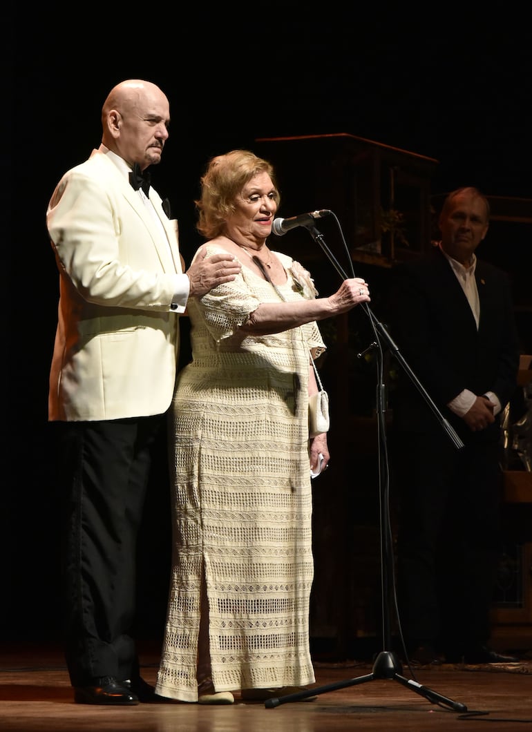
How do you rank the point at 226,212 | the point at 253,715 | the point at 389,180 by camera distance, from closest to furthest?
the point at 253,715, the point at 226,212, the point at 389,180

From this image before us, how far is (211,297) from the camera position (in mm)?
7070

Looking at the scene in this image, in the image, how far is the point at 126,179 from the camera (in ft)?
23.3

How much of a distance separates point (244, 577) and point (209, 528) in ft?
0.57

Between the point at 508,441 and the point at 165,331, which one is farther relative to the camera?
the point at 508,441

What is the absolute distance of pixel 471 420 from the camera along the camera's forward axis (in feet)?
31.0

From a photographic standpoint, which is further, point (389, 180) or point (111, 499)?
point (389, 180)

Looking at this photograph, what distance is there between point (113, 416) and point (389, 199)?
4.02 meters

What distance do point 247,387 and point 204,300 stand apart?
0.29 metres

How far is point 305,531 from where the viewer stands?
725 centimetres

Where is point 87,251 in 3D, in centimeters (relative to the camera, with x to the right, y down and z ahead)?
(-48, -31, 670)

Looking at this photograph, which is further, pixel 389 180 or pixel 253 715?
pixel 389 180

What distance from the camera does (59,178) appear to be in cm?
1136

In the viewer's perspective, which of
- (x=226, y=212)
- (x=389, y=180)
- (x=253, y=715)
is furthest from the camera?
(x=389, y=180)

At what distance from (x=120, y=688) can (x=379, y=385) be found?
1079 millimetres

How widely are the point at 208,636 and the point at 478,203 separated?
135 inches

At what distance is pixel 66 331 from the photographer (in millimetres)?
6945

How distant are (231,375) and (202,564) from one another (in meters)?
0.57

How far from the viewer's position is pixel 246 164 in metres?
7.44

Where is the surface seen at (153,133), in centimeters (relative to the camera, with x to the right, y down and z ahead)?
(-32, -67, 711)

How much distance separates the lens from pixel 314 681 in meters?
7.43

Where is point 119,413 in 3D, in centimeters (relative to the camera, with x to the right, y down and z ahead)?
(-40, 13, 677)

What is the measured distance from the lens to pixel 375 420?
1036 cm
